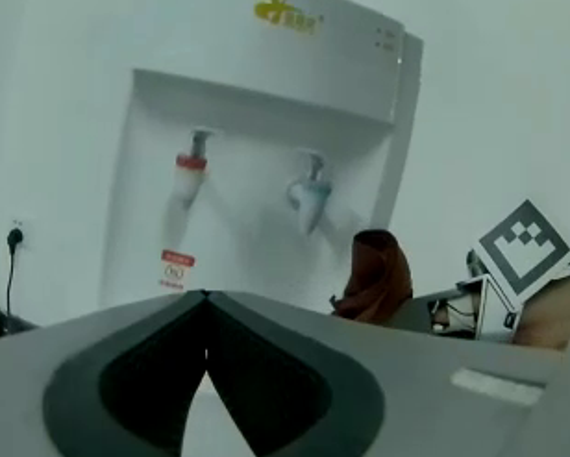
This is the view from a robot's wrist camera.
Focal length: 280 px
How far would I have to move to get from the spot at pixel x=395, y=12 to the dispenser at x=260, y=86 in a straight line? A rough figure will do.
477mm
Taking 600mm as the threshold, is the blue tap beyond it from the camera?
No
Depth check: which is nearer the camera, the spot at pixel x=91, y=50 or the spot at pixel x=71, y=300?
The spot at pixel x=91, y=50
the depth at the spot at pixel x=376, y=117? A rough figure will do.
248mm
